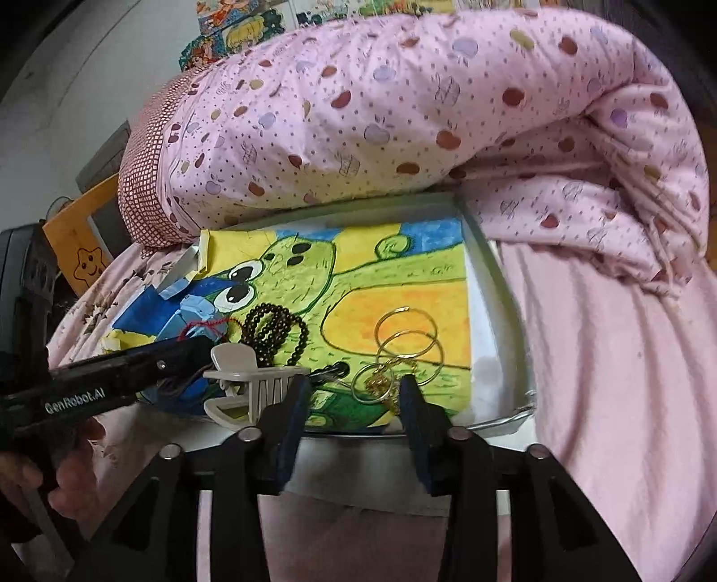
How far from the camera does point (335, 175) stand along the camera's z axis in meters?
0.23

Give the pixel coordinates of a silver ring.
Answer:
(374,384)

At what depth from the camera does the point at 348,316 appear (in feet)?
0.71

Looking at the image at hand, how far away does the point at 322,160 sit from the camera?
0.702 ft

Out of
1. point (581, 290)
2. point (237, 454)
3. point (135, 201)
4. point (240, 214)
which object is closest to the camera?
point (237, 454)

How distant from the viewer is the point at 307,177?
235 mm

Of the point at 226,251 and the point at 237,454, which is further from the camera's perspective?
the point at 226,251

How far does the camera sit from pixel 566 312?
0.16 metres

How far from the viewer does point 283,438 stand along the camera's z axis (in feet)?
0.25

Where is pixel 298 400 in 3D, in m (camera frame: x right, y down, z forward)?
(-0.020, 0.033, 0.096)

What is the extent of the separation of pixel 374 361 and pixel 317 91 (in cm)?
23.0

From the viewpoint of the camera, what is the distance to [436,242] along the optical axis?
0.25 m

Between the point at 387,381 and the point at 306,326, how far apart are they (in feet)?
0.28

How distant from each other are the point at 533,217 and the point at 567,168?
0.07 metres

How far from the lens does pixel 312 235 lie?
315mm

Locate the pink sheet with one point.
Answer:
[604, 381]

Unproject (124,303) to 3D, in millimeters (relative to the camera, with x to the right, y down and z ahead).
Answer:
(-375, -13, 335)

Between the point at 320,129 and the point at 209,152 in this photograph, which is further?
the point at 209,152

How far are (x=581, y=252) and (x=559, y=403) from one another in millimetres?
163

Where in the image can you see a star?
(85, 250)
